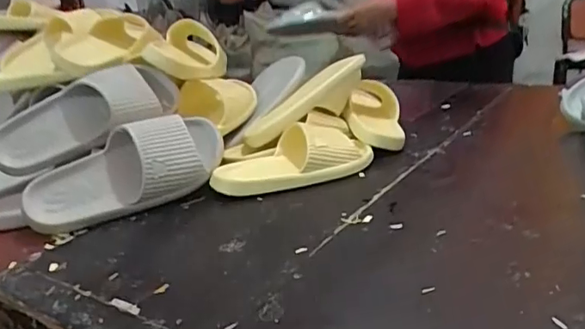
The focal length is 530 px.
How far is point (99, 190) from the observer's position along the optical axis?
0.69 metres

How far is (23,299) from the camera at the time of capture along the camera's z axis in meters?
0.53

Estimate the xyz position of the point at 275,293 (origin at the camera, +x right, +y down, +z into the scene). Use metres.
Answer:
(-0.016, 0.119, 0.491)

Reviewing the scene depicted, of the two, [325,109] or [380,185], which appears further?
[325,109]

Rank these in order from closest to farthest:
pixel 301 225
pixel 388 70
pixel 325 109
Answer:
pixel 301 225, pixel 325 109, pixel 388 70

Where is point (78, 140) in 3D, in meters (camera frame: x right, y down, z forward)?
(-0.312, -0.035, 0.775)

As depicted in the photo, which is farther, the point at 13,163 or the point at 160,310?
the point at 13,163

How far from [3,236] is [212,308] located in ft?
1.24

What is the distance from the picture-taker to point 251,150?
0.87 m

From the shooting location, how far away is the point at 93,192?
687 millimetres

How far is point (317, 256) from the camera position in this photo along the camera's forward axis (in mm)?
569

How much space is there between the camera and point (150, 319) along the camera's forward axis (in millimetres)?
476

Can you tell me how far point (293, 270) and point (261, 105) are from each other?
0.50 m

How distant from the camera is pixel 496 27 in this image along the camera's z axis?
1553mm

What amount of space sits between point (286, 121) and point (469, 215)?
355 mm

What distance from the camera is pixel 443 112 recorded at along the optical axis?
1052 mm

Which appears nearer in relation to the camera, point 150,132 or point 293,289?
point 293,289

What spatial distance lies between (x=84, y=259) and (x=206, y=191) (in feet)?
0.61

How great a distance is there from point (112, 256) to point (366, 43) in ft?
4.62

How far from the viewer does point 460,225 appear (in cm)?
58.4

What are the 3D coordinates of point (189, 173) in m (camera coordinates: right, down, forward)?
(-0.140, 0.012, 0.722)

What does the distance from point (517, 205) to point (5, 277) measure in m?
0.57

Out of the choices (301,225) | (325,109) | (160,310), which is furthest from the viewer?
(325,109)
